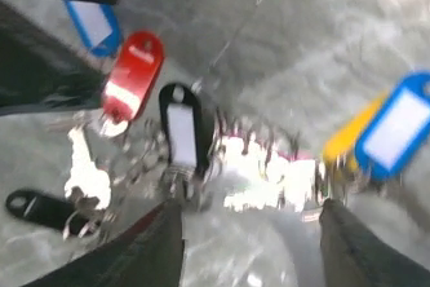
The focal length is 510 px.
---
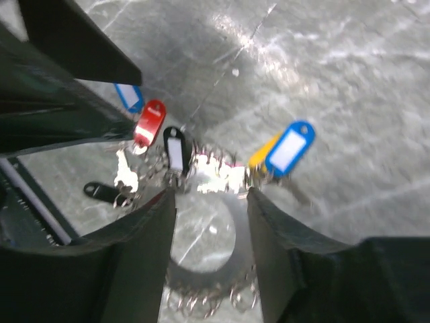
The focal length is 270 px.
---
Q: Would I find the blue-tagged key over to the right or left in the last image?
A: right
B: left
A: A
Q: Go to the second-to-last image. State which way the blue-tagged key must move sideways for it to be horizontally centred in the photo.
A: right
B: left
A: B
